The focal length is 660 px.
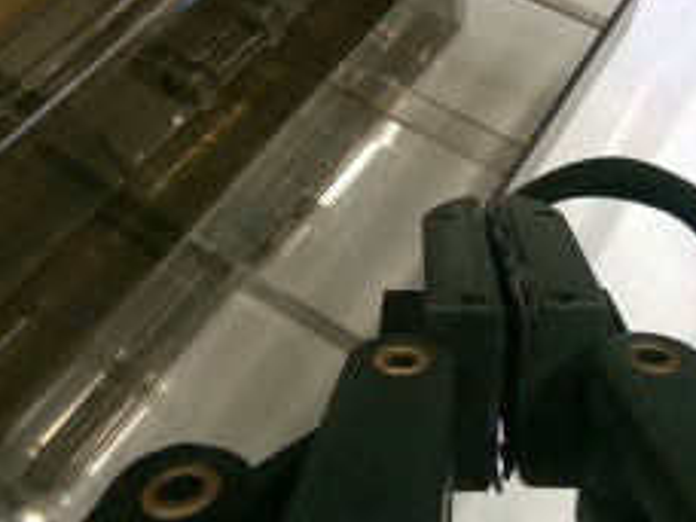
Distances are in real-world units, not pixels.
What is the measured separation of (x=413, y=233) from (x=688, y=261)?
3.67 inches

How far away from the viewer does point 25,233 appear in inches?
6.05

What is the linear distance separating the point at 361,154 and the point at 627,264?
0.10 metres

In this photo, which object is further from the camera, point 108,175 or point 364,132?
point 364,132

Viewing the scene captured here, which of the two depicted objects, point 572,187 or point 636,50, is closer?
point 572,187

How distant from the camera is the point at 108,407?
0.677 ft

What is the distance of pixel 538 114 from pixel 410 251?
0.08 m

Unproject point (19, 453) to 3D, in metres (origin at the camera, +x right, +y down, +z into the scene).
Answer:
(-0.085, 0.050, 0.185)

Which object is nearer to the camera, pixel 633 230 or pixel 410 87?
pixel 633 230

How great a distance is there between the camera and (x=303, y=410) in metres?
0.21

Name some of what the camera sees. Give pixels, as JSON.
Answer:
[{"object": "black ring", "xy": [694, 245]}]

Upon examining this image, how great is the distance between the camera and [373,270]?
0.741 feet

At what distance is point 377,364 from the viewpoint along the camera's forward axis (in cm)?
7.3

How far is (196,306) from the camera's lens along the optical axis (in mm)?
216

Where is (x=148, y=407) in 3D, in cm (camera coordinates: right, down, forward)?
(-6.1, 4.5, 21.5)

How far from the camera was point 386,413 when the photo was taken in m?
0.07

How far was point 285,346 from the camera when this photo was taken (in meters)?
0.22

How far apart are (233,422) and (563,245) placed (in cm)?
14.5
